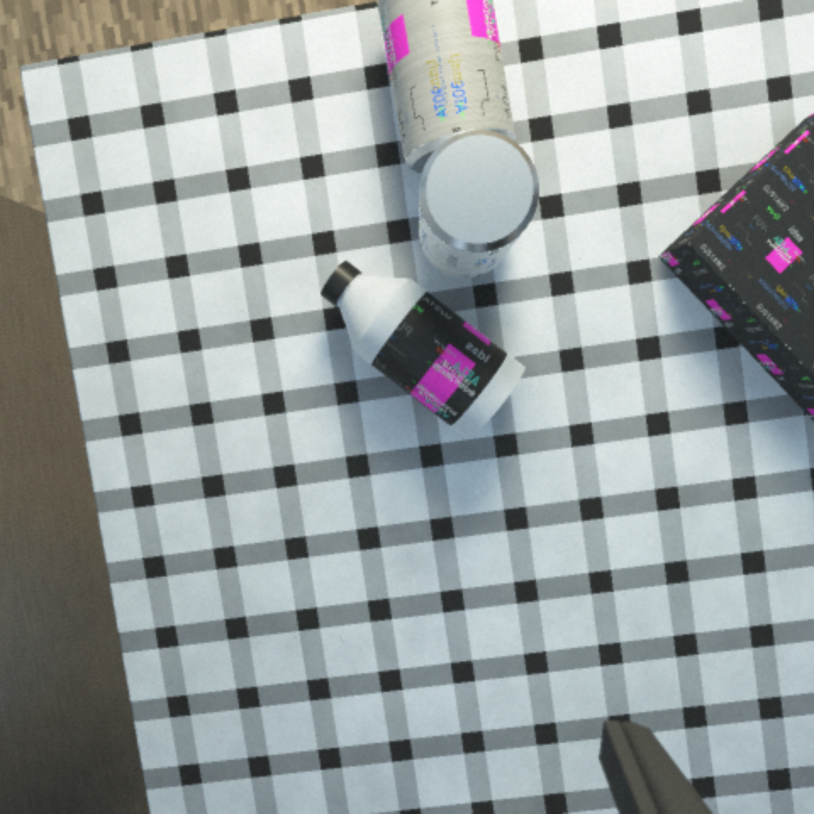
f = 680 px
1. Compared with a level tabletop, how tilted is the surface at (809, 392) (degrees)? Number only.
90
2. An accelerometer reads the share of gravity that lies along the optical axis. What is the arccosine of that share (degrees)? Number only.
4
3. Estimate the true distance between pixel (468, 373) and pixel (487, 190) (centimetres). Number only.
11.7
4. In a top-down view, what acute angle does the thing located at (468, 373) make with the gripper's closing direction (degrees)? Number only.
39
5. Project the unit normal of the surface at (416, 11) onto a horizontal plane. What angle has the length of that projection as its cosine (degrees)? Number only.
65
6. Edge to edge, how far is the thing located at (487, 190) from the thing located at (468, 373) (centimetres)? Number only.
1.9
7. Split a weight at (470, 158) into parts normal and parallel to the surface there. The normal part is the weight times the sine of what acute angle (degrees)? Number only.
90
